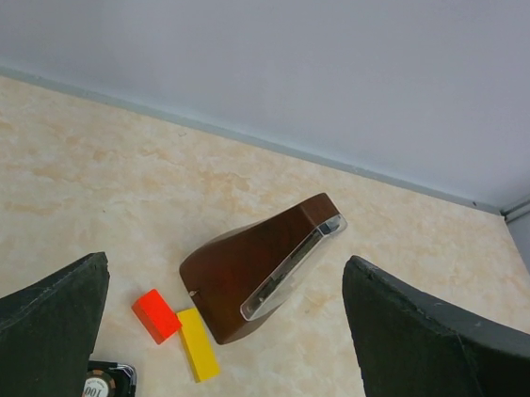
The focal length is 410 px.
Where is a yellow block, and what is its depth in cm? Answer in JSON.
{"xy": [199, 350], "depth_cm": 43.2}
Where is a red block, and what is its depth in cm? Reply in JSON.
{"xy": [157, 317], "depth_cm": 41.9}
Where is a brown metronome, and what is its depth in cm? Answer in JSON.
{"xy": [243, 272], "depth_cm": 40.0}
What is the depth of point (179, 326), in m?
0.425
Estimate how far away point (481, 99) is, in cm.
63.5
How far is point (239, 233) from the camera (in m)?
0.393
